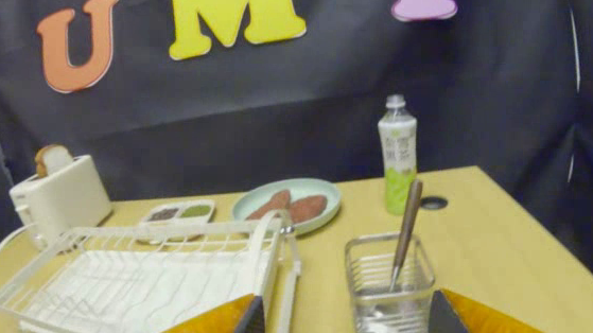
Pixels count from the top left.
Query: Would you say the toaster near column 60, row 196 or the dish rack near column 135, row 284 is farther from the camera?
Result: The toaster.
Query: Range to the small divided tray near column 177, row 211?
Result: 0.700 meters.
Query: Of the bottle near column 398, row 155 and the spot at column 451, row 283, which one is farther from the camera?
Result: The bottle near column 398, row 155.
